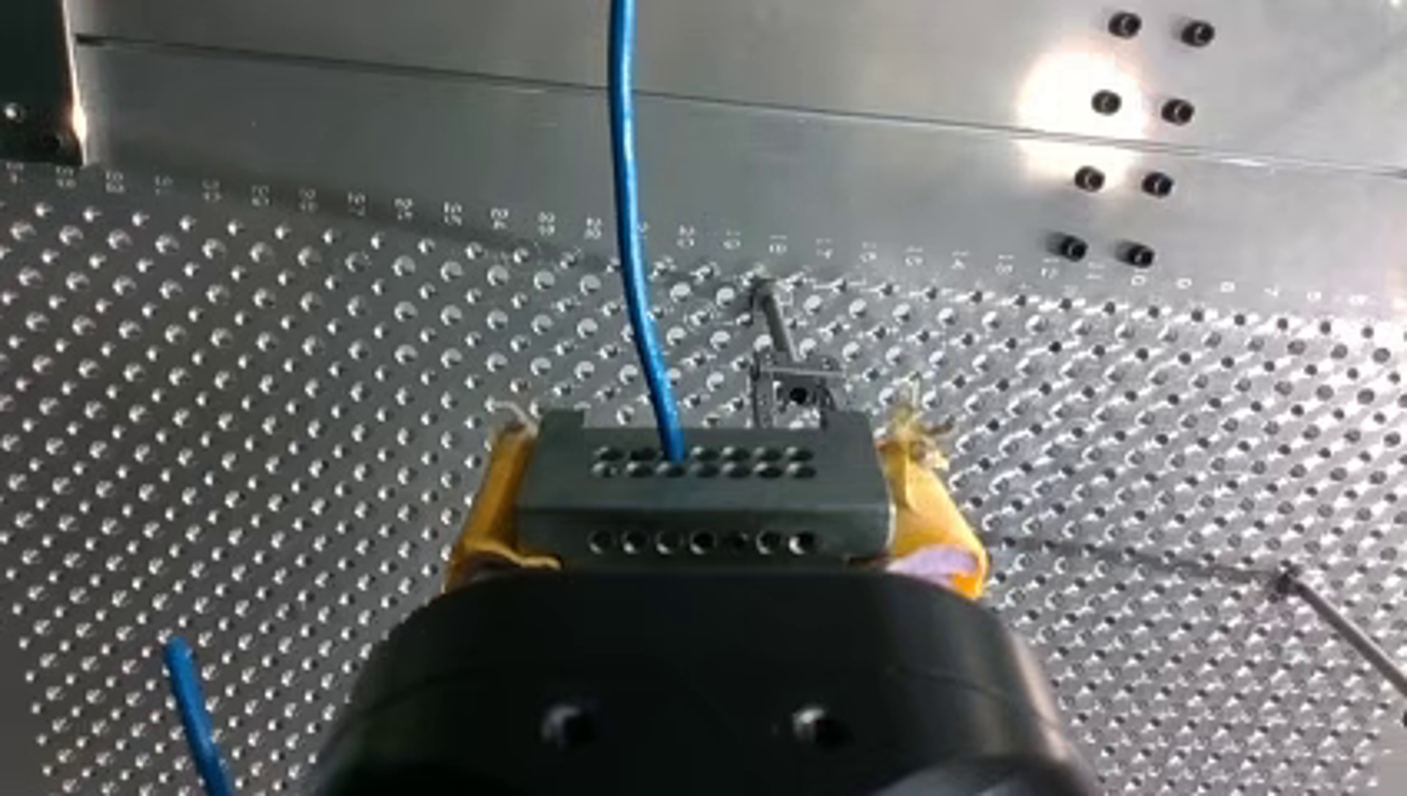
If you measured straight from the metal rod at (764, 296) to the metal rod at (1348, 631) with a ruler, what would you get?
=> ~33.2 centimeters
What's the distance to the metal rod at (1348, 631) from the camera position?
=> ~48.6 centimeters
